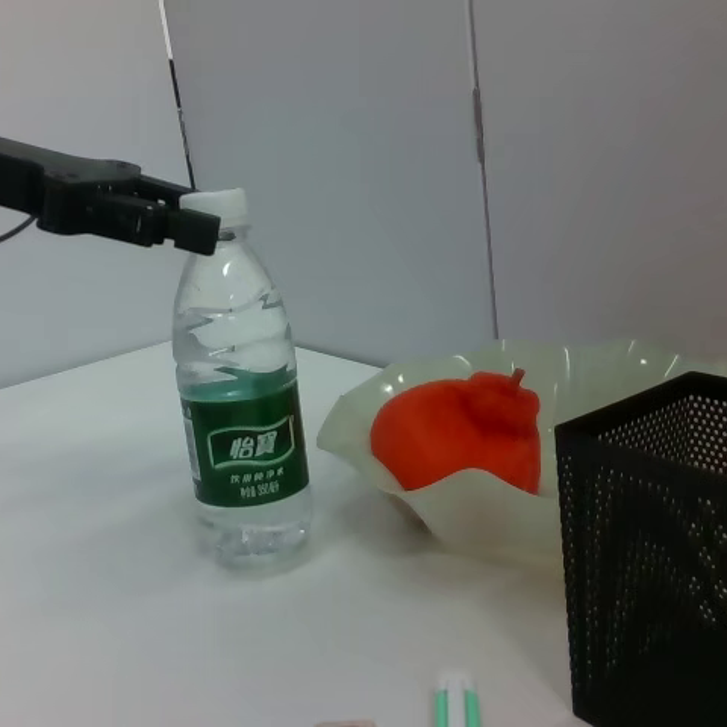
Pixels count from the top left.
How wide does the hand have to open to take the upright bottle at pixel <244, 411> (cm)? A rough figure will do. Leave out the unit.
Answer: 6
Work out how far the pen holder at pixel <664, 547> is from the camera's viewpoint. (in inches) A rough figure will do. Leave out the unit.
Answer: 11
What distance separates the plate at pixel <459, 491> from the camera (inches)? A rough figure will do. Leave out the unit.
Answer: 16
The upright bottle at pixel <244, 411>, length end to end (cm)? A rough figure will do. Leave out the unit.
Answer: 18
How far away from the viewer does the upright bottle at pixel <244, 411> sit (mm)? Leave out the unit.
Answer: 433
